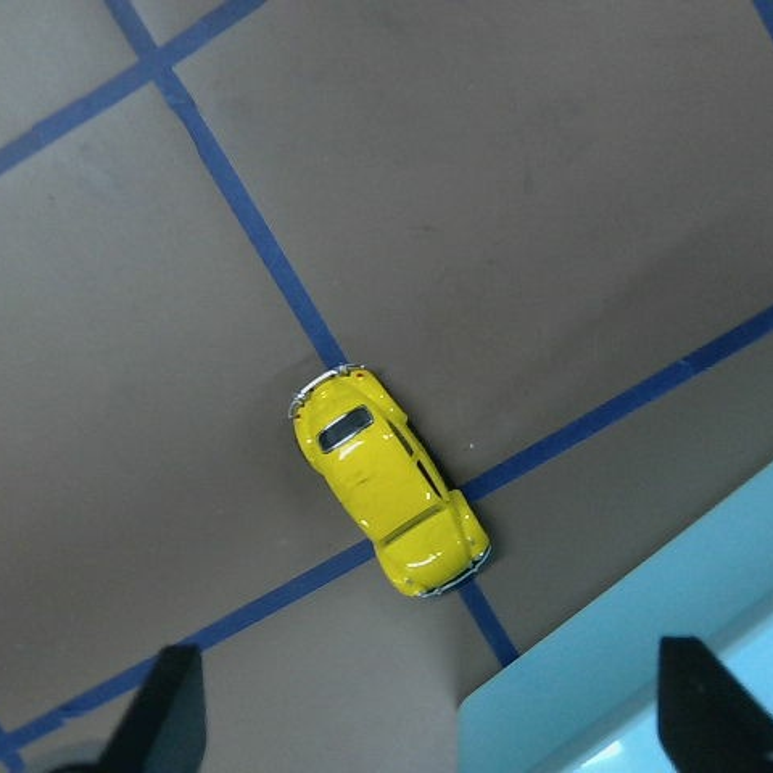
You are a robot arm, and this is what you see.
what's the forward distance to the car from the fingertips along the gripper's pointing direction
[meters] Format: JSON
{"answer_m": 0.156}
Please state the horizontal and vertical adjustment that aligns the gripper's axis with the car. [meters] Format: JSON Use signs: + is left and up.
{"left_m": 0.019, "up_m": 0.020}
